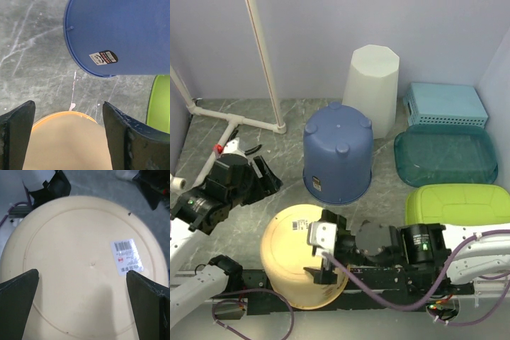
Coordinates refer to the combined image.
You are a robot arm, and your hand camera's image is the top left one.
distance from the upturned blue bucket at <145, 32> to the spot at pixel <138, 155>? roughly 182mm
depth of the spot at pixel <150, 77> relative to the spot at pixel <138, 155>, how much more roughly 459mm
Which object lies further away from the lens, the upturned blue bucket at <145, 32> or the spot at pixel <112, 149>? the upturned blue bucket at <145, 32>
Nearer to camera: the spot at pixel <169, 50>, or the spot at pixel <67, 75>? the spot at pixel <169, 50>
Identify whichever of the spot at pixel <16, 15> and the spot at pixel <144, 82> lies farther from the camera. the spot at pixel <144, 82>
